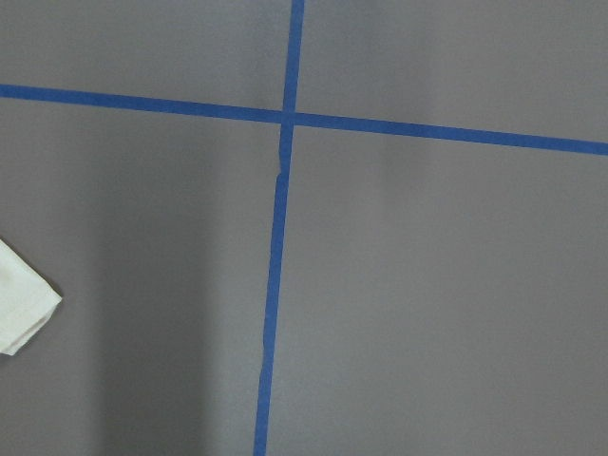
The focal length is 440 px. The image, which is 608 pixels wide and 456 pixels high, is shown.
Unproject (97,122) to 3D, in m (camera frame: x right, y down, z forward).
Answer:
(-0.160, -0.081, 0.339)

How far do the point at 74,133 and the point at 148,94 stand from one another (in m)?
0.064

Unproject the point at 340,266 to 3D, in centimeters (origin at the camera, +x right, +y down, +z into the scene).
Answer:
(2.9, 3.2, 35.6)

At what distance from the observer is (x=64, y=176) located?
1.114ft

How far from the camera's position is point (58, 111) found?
0.337m

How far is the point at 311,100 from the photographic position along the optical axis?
1.139 feet

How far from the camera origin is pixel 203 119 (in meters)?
0.343

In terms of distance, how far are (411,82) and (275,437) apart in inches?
12.13

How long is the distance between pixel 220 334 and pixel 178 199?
11.3 centimetres

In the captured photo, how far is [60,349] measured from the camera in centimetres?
34.6

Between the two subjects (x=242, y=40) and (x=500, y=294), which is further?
(x=500, y=294)

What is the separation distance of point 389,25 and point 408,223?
0.520ft

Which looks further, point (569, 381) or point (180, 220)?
point (569, 381)

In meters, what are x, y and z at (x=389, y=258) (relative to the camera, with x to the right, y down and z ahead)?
(0.068, 0.026, 0.358)

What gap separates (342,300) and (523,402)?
17.8cm

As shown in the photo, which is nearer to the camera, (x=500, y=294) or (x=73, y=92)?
(x=73, y=92)

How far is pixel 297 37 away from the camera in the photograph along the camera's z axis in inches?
13.55

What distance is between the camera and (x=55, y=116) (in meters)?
0.337

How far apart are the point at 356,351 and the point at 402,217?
0.380ft

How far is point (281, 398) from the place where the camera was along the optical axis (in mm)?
358

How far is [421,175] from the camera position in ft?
1.166
